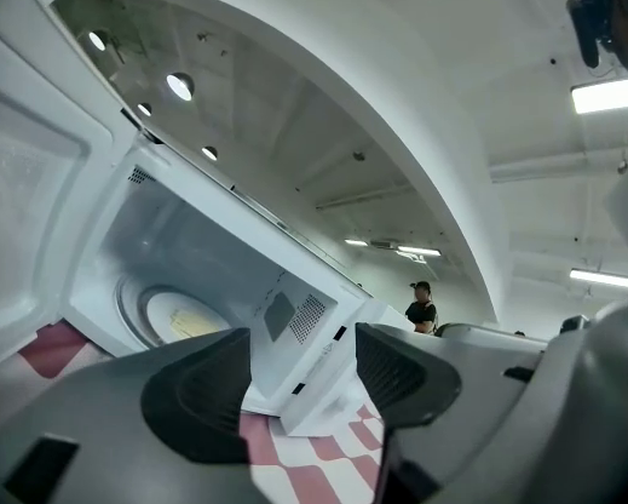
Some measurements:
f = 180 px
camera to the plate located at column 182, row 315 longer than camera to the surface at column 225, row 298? no
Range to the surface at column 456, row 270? 417 centimetres
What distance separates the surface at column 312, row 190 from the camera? 545 centimetres
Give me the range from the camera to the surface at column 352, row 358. 22 centimetres
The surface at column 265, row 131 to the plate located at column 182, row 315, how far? 476 centimetres
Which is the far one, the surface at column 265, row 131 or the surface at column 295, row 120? the surface at column 265, row 131
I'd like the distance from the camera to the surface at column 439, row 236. 378 centimetres
